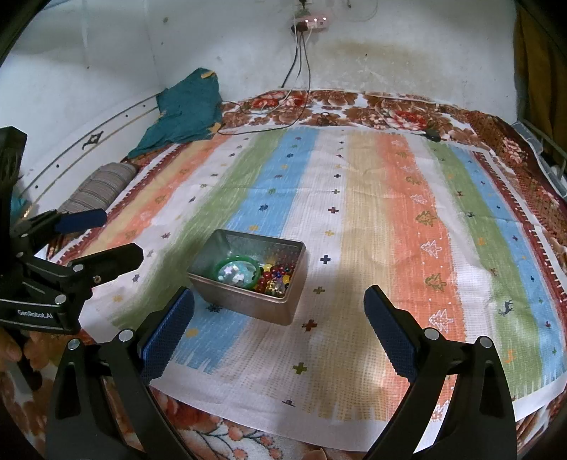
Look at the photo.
distance from the striped roll seen at (x=98, y=187) to the striped cloth seen at (x=372, y=219)?
0.862 m.
distance from the rectangular metal tin seen at (x=248, y=304) to the teal cloth seen at (x=184, y=113)?
0.973 m.
distance from the surface at (x=194, y=180) to the surface at (x=203, y=226)?
0.212 m.
distance from the surface at (x=173, y=250) to the surface at (x=407, y=260)?
0.414 m.
